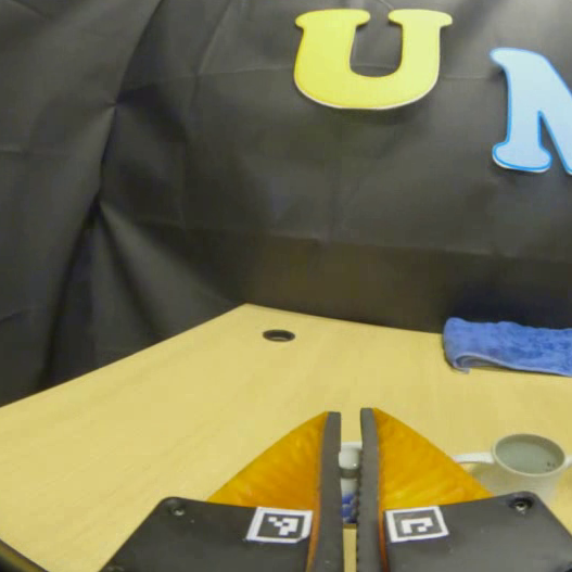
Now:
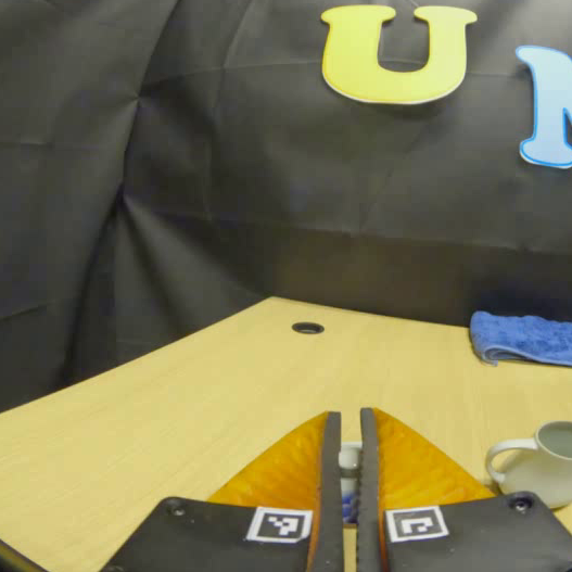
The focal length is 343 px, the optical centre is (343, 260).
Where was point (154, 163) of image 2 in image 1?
[130, 170]
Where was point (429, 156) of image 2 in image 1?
[400, 162]
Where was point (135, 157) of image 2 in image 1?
[111, 165]
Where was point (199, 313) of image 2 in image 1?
[173, 320]
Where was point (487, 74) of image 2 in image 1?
[462, 77]
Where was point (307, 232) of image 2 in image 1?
[279, 239]
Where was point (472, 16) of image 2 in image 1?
[447, 19]
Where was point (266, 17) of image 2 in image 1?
[242, 23]
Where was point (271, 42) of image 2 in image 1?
[246, 48]
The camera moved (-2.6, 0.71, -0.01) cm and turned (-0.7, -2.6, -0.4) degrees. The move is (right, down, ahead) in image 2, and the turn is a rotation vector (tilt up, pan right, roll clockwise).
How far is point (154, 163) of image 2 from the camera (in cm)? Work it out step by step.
Match in image 1: (130, 170)
Lens distortion: too large to triangulate
Depth by eye ~ 71.2 cm
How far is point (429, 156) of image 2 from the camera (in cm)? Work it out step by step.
Match in image 1: (400, 162)
Lens distortion: too large to triangulate
Depth by eye ~ 62.7 cm
